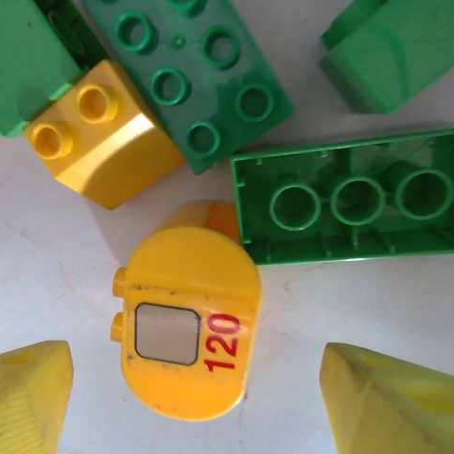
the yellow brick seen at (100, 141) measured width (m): 0.032
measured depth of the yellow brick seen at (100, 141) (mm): 96
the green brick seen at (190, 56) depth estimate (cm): 9.3
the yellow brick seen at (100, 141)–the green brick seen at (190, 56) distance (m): 0.031
